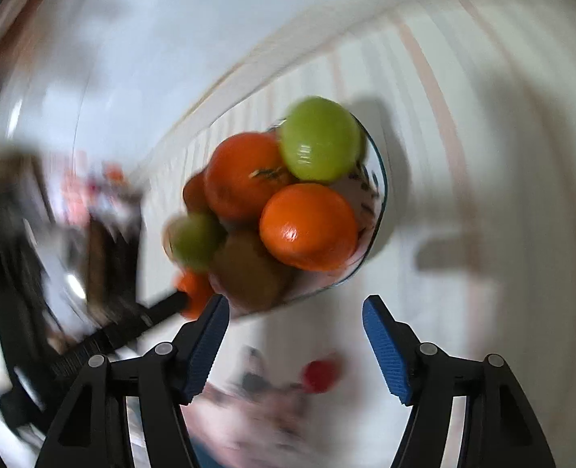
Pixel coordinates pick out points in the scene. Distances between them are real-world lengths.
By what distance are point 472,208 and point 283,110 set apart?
0.220m

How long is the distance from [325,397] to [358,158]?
7.49 inches

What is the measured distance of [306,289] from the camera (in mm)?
174

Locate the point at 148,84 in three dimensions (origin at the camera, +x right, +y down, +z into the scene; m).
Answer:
(-0.206, -0.218, 0.276)

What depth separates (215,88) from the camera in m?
0.304

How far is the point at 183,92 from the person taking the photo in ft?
1.017

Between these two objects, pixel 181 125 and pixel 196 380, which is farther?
pixel 181 125

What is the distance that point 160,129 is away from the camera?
0.391 meters

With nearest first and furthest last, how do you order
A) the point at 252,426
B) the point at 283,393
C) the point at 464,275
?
the point at 464,275 → the point at 283,393 → the point at 252,426

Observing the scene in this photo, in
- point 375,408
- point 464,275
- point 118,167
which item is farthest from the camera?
point 118,167

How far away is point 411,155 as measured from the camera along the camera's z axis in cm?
15.9

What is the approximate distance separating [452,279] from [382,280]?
50 millimetres

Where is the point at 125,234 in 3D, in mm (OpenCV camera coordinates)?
(-560, 1, 731)

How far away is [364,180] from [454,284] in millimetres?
91

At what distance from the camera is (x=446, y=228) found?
0.450 ft

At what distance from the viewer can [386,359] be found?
7.9 centimetres

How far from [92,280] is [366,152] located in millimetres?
629

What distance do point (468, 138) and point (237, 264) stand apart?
7.32 inches

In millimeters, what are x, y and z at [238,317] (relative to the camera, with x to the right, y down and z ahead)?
(-47, 78, 222)

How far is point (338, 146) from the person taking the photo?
144mm

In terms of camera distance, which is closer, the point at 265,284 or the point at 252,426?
the point at 265,284

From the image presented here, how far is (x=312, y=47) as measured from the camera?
0.234 m
